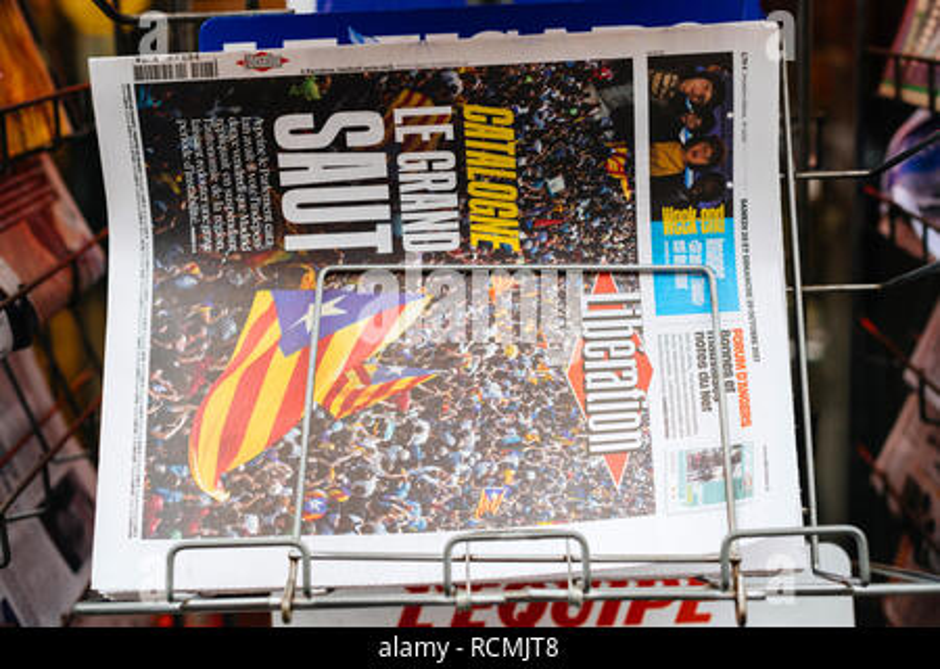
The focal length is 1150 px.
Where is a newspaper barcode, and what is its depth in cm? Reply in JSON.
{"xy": [176, 72], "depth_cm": 60.4}
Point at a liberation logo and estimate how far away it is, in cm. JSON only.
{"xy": [611, 373], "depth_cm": 61.9}
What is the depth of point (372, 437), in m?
0.613
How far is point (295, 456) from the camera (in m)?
0.610
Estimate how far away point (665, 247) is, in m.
0.626
